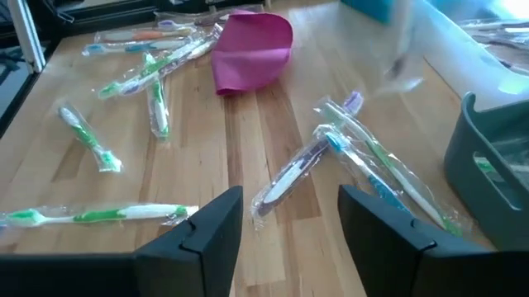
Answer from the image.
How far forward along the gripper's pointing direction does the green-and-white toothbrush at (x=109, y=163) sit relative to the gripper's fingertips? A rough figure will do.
The green-and-white toothbrush at (x=109, y=163) is 18 cm ahead.
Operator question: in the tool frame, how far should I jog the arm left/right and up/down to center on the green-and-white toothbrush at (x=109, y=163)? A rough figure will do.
Go 19 cm to the left and 7 cm down.
